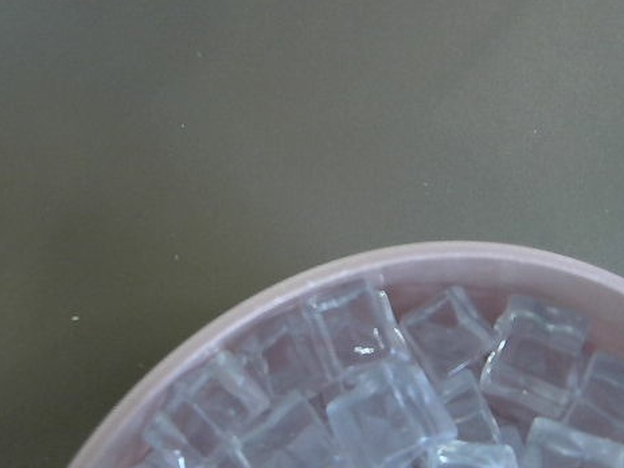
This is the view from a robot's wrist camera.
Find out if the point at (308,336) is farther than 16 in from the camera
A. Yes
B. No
B
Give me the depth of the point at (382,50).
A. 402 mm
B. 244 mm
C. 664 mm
B
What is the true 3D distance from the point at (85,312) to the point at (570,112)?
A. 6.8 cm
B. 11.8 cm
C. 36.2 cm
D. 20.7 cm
D
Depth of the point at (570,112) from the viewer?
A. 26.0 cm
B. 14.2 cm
A
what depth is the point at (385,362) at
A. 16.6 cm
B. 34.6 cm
A
